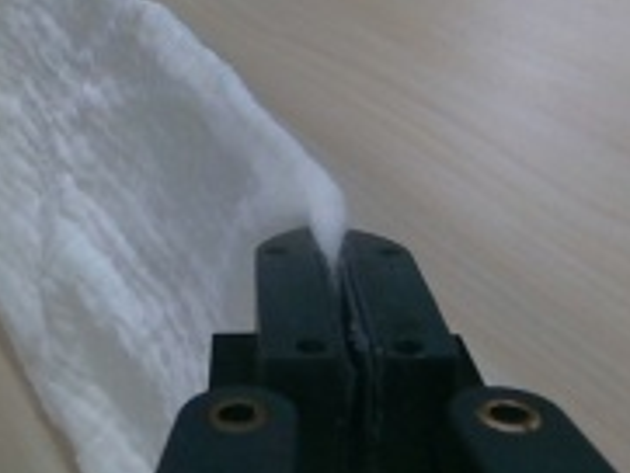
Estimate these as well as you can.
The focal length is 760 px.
Input: Is it the case that the cloth located at (99, 217) lies farther from the camera than the spot at pixel (436, 436)?
Output: yes
Input: Of the spot at pixel (422, 363) and the spot at pixel (576, 311), which one is farther from the camera?
Output: the spot at pixel (576, 311)
Input: Say whether the spot at pixel (266, 467) sits closer to the lens than the spot at pixel (475, 245) does.
Output: yes
